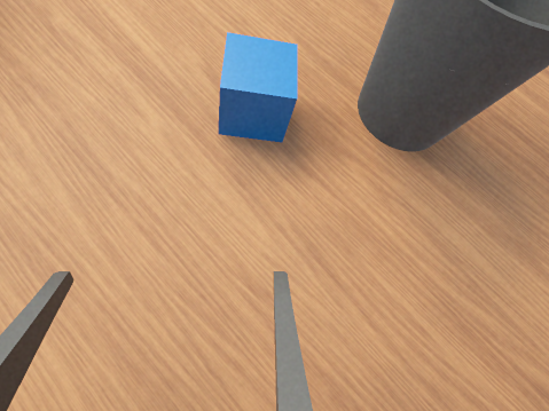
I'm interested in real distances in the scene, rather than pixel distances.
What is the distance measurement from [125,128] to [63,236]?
0.070 metres

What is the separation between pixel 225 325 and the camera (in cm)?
16.6

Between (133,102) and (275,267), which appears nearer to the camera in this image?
(275,267)

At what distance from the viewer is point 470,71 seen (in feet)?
0.512

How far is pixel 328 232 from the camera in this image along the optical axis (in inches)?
7.69

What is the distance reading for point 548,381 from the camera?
18.2 cm

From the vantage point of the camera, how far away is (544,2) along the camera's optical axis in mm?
179

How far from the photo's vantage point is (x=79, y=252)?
0.550 feet

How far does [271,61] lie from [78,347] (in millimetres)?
171

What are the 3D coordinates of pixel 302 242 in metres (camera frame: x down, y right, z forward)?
(0.021, 0.015, 0.190)

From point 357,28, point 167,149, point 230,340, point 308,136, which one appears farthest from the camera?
point 357,28

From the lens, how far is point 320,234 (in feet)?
0.637

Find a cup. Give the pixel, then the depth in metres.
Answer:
(456, 56), 0.153 metres

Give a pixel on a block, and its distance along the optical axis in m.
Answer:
[257,87], 0.177 m

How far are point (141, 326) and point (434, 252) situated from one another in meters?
0.166

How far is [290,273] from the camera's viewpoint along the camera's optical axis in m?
0.182

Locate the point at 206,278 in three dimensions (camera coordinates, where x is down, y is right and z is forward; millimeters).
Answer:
(37, -35, 173)

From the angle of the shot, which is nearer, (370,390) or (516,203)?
(370,390)

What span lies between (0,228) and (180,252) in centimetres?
8.7
